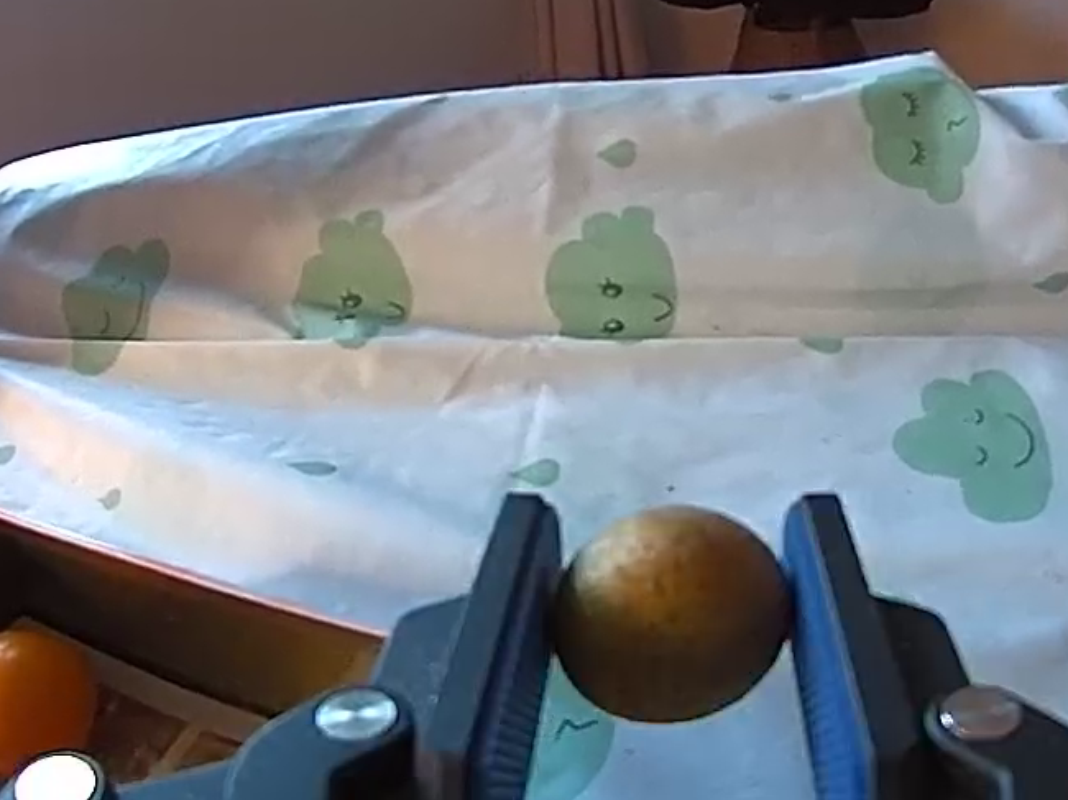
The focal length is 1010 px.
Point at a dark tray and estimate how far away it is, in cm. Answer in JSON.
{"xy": [173, 579], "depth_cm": 17.1}
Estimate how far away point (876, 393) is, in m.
0.293
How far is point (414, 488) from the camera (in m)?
0.262
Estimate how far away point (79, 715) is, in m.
0.171
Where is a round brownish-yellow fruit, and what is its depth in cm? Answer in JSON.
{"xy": [671, 613], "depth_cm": 10.0}
